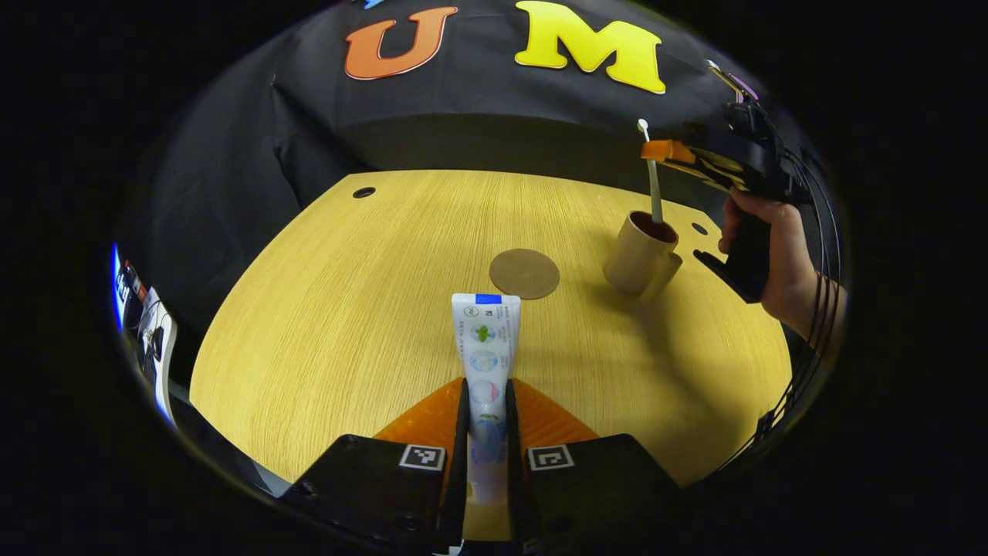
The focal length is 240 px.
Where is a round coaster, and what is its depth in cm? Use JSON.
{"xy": [522, 269], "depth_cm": 29.7}
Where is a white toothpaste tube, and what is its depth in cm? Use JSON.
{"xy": [485, 313], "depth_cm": 14.5}
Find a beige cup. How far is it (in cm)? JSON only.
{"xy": [646, 242], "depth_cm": 22.5}
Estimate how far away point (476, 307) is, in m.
0.15
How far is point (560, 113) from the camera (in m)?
0.38
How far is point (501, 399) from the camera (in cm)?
12.2
